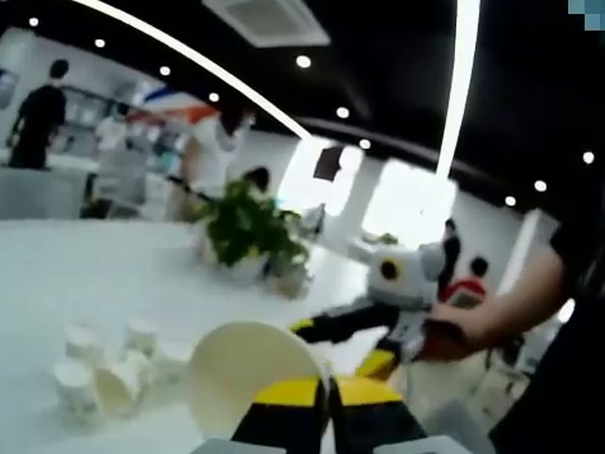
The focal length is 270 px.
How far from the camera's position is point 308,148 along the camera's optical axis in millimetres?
5447

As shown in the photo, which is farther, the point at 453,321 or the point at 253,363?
the point at 453,321

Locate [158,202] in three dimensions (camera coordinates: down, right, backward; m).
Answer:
(-0.266, -1.388, -2.343)

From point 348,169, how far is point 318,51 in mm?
2760

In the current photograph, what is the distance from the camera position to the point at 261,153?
18.938 feet

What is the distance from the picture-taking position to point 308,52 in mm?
2891

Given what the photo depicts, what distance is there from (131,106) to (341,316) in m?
5.31

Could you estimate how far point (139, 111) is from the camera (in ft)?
13.03

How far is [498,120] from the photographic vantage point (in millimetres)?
2484

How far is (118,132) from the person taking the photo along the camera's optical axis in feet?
9.85

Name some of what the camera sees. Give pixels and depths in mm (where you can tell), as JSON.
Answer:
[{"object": "white paper cup", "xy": [248, 373], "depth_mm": 112}, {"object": "white bench", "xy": [13, 304]}, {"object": "potted plant", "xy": [252, 230], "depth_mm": 773}]

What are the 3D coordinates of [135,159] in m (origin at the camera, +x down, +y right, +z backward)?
(-0.688, -1.596, -2.181)

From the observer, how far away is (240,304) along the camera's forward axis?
2.243 feet

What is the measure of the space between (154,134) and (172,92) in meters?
1.07

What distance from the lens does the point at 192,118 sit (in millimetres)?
4715

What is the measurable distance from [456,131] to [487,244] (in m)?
2.62

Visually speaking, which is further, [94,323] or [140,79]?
[140,79]

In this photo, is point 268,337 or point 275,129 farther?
point 275,129
